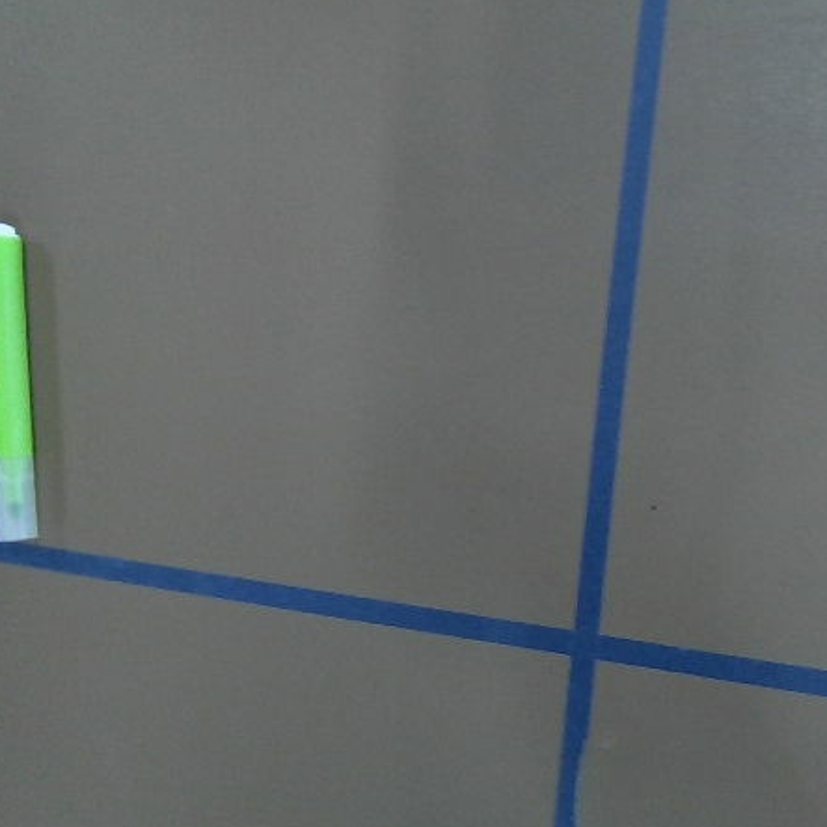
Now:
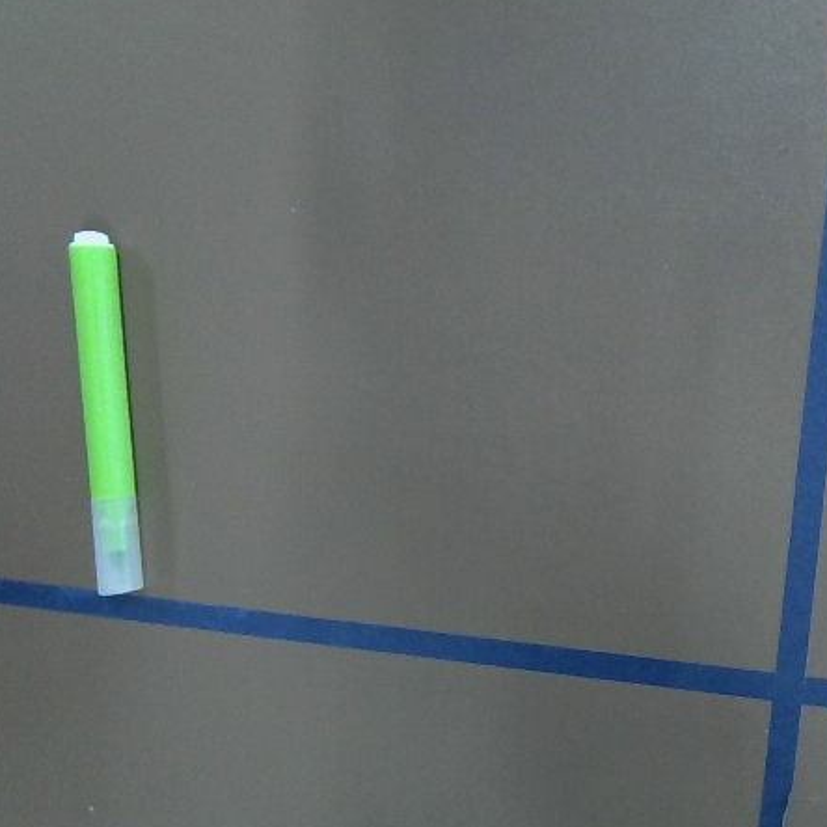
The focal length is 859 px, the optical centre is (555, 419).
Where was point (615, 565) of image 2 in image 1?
[437, 530]
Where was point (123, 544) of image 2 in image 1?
[20, 498]
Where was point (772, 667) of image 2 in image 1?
[571, 625]
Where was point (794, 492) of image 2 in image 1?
[592, 470]
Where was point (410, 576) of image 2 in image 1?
[263, 534]
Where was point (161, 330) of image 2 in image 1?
[59, 313]
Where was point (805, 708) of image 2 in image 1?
[598, 663]
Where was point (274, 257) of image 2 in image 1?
[155, 251]
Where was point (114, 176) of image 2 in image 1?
[24, 177]
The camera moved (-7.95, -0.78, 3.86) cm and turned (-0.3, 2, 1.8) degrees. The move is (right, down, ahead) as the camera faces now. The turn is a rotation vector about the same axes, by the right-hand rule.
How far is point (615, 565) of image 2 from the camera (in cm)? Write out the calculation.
In image 1: (437, 530)
Lens distortion: small
With the camera's turn undone = (437, 530) rotated by (0.3, -2, -1.8) degrees = (410, 530)
Disparity in x = 410 - 615 = -205 px
Pixels from centre = 410 - 555 = -145 px
Depth = (focal length * move right - pixels from centre * move ahead) / disparity = (859 * (-7.95) - (-145) * 3.86) / (-205) = (-6829.05 - (-559.7)) / (-205) = -6269.35 / (-205) = 30.6 cm
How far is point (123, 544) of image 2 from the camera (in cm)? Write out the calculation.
In image 1: (20, 498)
Lens distortion: small
With the camera's turn undone = (20, 498) rotated by (0.3, -2, -1.8) degrees = (-19, 513)
Disparity in x = -19 - 123 = -142 px
Pixels from centre = -19 - 555 = -574 px
Depth = (focal length * move right - pixels from centre * move ahead) / disparity = (859 * (-7.95) - (-574) * 3.86) / (-142) = (-6829.05 - (-2215.64)) / (-142) = -4613.41 / (-142) = 32.5 cm
